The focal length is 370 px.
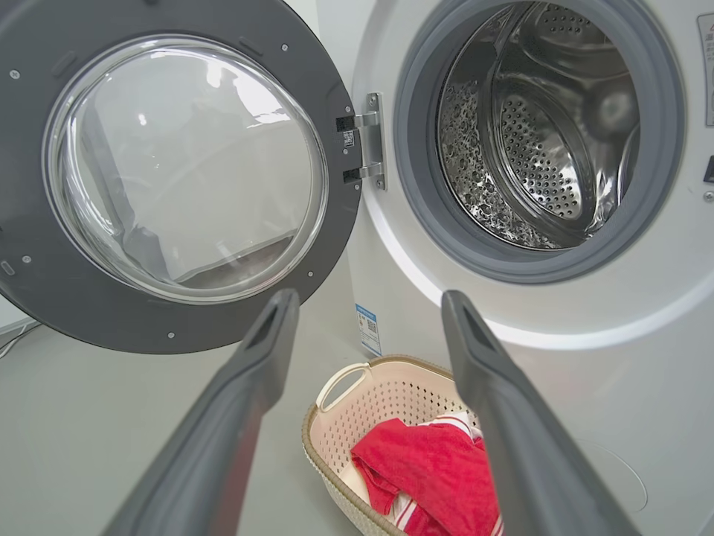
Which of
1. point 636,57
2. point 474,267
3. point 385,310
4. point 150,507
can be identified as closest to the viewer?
point 150,507

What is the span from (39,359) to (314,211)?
2.905 feet

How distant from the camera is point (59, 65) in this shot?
0.989 feet

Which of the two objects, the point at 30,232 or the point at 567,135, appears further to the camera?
the point at 567,135

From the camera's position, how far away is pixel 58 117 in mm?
309

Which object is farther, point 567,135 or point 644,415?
point 567,135

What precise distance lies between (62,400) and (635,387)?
0.986 meters

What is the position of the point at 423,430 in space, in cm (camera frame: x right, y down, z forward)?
(8.7, 21.2, 45.9)

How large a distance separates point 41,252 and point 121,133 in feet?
0.427

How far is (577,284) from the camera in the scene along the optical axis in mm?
372

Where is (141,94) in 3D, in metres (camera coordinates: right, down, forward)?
(-0.196, -0.158, 0.340)

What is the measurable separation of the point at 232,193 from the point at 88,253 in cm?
15.0

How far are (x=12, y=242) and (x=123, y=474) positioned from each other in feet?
1.464

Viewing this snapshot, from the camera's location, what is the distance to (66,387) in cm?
76.3

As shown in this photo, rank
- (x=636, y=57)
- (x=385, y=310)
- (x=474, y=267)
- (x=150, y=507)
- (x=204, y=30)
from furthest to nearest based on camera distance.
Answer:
(x=385, y=310) > (x=474, y=267) > (x=204, y=30) > (x=636, y=57) > (x=150, y=507)

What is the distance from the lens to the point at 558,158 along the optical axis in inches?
25.79

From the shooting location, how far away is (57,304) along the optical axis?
0.338m

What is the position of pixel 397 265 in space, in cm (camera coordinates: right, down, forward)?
(6.0, -0.4, 54.1)

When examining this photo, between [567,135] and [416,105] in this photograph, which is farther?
[567,135]

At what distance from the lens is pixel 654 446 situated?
347 mm

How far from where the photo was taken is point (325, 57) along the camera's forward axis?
0.451m

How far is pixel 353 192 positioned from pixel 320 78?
14.3 cm

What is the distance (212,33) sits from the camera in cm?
36.5
